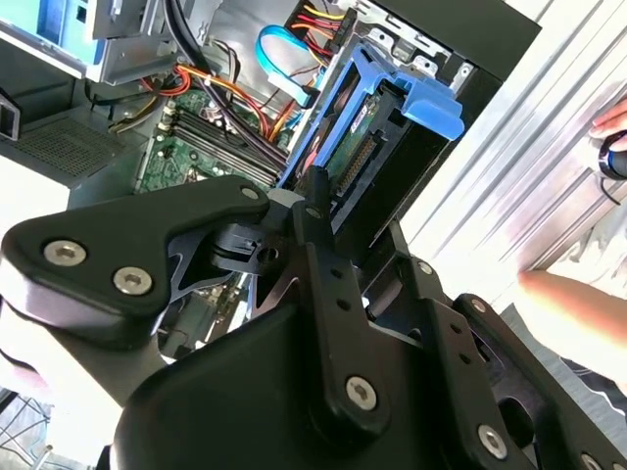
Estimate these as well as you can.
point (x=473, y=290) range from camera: 0.540 m.
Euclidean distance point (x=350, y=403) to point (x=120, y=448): 0.033 m.
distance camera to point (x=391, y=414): 0.064 m.
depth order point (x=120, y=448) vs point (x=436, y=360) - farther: Point (x=436, y=360).
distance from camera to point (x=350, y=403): 0.061 m.
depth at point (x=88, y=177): 0.365 m.
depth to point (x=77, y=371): 0.064 m.
